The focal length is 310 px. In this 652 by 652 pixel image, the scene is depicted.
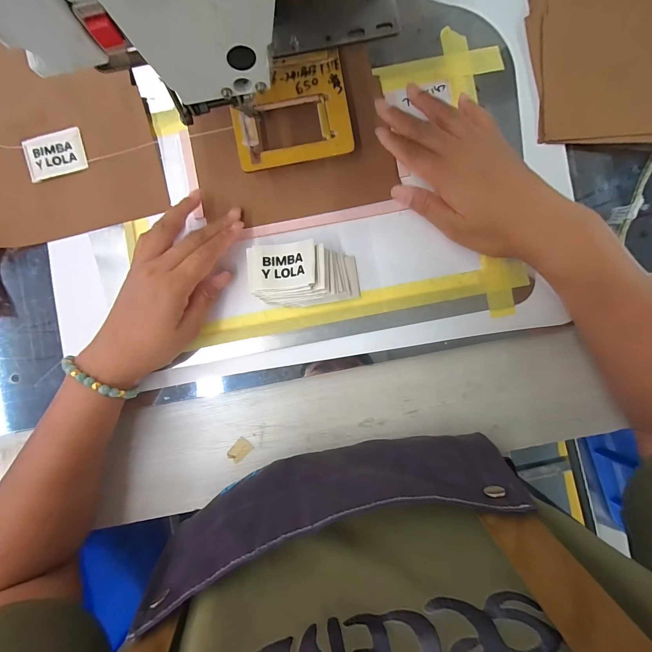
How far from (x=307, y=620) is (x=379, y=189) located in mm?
326

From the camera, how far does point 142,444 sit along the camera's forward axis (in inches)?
12.53

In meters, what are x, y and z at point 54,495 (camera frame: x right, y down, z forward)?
(-0.228, 0.142, 0.259)

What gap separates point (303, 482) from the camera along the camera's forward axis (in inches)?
8.57

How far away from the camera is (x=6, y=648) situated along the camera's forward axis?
0.20 meters

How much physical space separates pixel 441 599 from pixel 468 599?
0.01 m

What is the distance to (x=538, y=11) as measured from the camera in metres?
0.30

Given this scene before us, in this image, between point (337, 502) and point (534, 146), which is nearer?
point (337, 502)

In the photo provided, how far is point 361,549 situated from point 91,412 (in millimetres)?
245

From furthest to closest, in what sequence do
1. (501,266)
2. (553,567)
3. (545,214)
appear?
1. (501,266)
2. (545,214)
3. (553,567)

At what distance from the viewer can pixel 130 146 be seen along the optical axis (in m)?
0.31

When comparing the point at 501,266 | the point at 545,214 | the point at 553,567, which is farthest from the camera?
the point at 501,266

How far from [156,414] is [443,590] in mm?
285

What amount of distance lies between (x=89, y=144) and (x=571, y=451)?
2.753ft

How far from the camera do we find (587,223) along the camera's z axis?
9.09 inches

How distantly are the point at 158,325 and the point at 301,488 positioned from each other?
6.66 inches

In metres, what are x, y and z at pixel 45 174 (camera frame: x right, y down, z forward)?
(-0.277, -0.149, 0.304)

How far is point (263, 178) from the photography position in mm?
299

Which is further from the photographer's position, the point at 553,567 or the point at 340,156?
the point at 340,156

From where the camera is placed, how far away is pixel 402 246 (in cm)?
29.9

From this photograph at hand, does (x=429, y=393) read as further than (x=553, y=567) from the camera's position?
Yes

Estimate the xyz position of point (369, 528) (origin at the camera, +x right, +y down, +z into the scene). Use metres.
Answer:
(0.027, 0.126, 0.191)

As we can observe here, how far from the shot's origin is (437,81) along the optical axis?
30.1cm
